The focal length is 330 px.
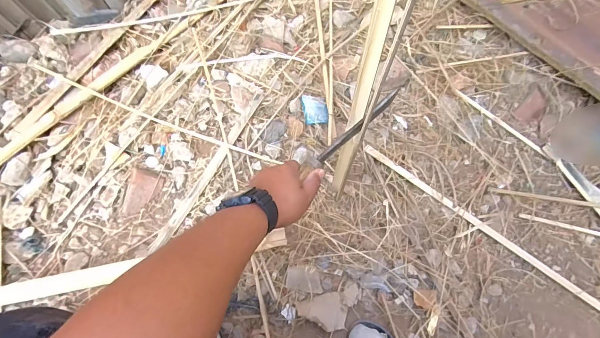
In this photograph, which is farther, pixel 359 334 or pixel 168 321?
pixel 359 334

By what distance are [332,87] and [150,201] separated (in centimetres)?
46.9

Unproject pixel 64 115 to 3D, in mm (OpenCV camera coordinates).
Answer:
(-516, -117, 717)

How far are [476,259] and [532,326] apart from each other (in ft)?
0.488

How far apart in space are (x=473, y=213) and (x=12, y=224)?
0.941m

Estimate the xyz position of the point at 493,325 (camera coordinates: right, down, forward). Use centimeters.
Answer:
(36.5, 29.4, 61.8)

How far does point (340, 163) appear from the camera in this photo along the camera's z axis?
2.043ft

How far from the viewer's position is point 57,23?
2.529 ft

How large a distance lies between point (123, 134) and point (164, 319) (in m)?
0.579

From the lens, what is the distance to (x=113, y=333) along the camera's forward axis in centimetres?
22.2

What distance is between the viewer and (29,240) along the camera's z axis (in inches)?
26.08

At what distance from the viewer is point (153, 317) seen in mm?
240

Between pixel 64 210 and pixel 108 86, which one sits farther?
pixel 108 86

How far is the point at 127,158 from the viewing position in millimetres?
700

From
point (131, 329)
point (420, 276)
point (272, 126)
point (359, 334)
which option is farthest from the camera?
point (272, 126)

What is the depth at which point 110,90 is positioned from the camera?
0.758 meters

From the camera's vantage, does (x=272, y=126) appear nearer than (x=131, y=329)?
No

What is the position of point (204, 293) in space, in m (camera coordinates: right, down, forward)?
(-0.081, 0.105, 0.277)

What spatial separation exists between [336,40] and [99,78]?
0.555 meters

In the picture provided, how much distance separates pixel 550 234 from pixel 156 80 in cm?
91.4

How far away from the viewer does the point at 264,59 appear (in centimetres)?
77.6

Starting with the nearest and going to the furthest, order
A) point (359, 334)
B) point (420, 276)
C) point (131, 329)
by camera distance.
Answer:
point (131, 329)
point (359, 334)
point (420, 276)

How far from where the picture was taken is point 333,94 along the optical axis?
30.01 inches
